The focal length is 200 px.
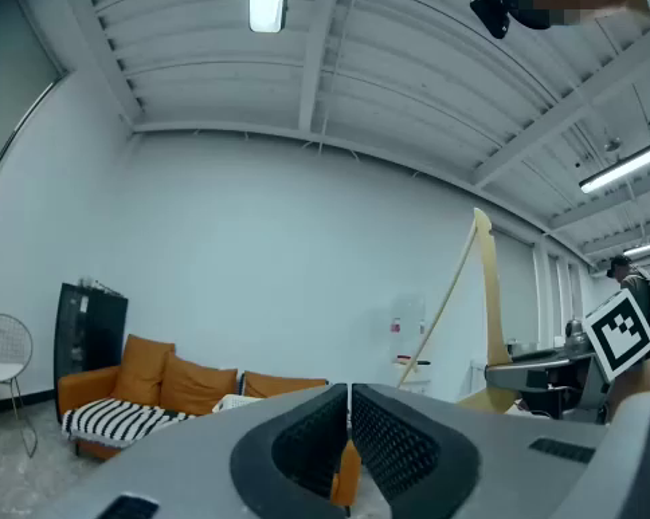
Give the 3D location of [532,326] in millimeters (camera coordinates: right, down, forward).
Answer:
(2542, 758, 1666)

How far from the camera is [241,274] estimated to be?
135.0 cm

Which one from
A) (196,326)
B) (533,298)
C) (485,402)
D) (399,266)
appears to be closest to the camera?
(485,402)

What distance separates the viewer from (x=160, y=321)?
1194 mm

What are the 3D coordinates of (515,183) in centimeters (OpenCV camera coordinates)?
(197.7, -89.2, 159.2)

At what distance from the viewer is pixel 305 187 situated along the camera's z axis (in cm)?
159.3

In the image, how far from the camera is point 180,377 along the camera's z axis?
37.12 inches

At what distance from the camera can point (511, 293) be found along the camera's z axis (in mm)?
1727

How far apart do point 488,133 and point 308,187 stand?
160.5 cm

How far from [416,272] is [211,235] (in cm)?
157.6

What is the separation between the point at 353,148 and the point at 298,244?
95.9 cm

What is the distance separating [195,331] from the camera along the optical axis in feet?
3.963

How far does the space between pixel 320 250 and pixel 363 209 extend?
491 mm

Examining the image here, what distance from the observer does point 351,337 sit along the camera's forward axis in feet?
4.299

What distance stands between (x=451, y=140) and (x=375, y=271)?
1.359m

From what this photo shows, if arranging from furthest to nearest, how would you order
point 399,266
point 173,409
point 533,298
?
1. point 533,298
2. point 399,266
3. point 173,409

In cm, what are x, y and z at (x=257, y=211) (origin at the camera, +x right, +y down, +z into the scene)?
(-50.4, -36.3, 149.2)

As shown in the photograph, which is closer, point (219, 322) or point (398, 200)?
point (219, 322)

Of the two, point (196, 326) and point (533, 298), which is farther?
point (533, 298)

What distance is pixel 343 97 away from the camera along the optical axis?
1.368 m

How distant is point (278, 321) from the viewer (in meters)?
1.292

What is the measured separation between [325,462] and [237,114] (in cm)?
213.2

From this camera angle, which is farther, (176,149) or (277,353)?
(176,149)
